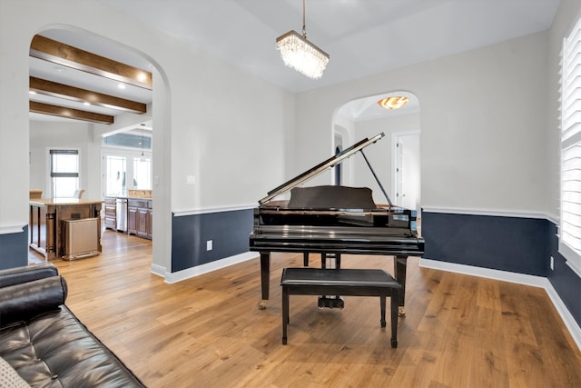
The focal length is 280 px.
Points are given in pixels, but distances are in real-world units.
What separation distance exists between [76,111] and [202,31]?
16.5 feet

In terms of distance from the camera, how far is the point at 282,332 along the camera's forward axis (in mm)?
2018

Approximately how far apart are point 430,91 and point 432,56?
0.43 meters

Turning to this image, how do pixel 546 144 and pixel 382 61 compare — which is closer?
pixel 546 144

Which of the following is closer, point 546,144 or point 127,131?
point 546,144

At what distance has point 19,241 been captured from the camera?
7.12 ft

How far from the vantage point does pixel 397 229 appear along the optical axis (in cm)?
228

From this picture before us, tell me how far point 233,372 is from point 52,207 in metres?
3.97

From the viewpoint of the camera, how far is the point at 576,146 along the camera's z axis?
2.06m

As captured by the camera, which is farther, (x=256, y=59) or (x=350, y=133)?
(x=350, y=133)

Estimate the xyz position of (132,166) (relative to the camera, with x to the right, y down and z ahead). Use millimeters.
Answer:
(-4954, -857, 8812)

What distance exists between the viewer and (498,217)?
3334 mm

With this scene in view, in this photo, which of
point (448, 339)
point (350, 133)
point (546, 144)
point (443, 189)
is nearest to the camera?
point (448, 339)

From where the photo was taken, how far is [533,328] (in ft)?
7.17

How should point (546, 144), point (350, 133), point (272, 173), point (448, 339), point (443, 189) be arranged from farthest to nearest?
point (350, 133) > point (272, 173) > point (443, 189) > point (546, 144) > point (448, 339)

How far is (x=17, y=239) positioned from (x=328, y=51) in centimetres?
384

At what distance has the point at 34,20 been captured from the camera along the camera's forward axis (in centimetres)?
220

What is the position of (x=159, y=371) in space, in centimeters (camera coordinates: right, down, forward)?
(-79, 107, 169)

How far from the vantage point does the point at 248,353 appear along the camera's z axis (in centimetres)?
186

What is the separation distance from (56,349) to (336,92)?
4.54 meters

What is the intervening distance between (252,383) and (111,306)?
1693 mm

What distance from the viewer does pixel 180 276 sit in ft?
10.7

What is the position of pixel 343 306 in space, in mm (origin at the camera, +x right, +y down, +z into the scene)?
(463, 981, 2441)
